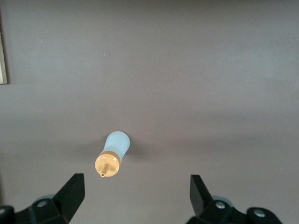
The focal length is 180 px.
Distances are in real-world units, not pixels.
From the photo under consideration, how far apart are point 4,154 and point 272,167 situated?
821 millimetres

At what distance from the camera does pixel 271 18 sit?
48.6 cm

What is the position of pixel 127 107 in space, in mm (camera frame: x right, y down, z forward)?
(-67, -15, 522)

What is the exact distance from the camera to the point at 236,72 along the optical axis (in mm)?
508

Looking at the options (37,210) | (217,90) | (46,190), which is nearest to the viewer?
(37,210)

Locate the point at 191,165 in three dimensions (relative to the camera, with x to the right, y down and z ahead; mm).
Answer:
(122, 161, 552)

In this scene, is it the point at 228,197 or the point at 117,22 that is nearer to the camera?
the point at 117,22

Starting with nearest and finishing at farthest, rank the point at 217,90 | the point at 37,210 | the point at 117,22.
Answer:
1. the point at 37,210
2. the point at 117,22
3. the point at 217,90

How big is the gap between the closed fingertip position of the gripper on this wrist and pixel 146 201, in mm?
463

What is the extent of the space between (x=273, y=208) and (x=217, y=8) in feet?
2.090

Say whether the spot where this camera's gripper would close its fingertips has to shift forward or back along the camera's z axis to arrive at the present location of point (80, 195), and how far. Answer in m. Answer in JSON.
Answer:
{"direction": "back", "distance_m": 0.022}

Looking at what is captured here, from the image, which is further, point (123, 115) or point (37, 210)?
point (123, 115)

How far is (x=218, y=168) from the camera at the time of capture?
0.554 metres

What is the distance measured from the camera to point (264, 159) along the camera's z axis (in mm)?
550

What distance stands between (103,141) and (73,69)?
222 millimetres

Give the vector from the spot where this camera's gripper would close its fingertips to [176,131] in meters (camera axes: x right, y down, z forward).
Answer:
(0.088, -0.004, 0.370)

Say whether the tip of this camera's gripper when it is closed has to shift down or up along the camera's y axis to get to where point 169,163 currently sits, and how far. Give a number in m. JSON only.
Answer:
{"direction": "down", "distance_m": 0.093}

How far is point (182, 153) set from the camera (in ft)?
1.789

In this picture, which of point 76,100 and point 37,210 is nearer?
point 37,210

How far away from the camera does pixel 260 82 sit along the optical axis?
0.513 m

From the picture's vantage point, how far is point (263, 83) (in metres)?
0.514

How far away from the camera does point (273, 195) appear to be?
0.570m

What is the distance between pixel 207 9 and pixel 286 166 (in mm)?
525

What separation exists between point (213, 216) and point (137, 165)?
0.473 m

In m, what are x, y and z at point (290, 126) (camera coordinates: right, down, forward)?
(0.418, 0.041, 0.535)

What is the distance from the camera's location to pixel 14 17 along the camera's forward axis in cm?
48.1

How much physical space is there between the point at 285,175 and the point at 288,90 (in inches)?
10.50
